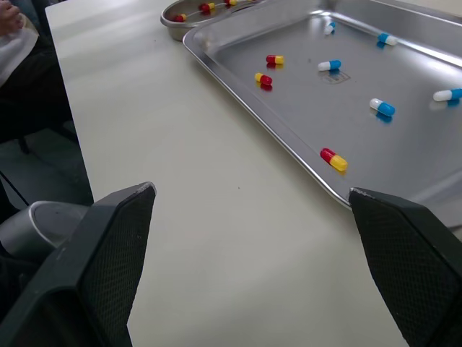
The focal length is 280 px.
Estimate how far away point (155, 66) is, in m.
0.324
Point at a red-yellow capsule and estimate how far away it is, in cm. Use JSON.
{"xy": [260, 77], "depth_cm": 25.8}
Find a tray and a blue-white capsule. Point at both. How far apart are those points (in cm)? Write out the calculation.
Tray: at (385, 72), depth ≈ 24.6 cm
Blue-white capsule: at (387, 39), depth ≈ 27.2 cm
Gap across the image ≈ 4.5 cm
Depth gap = 27.2 - 24.6 = 2.6 cm
Straight-line distance = sqrt(gap across the image^2 + depth gap^2) = sqrt(4.5^2 + 2.6^2) = 5.2 cm
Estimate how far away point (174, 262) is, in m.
0.151
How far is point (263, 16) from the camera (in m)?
0.327
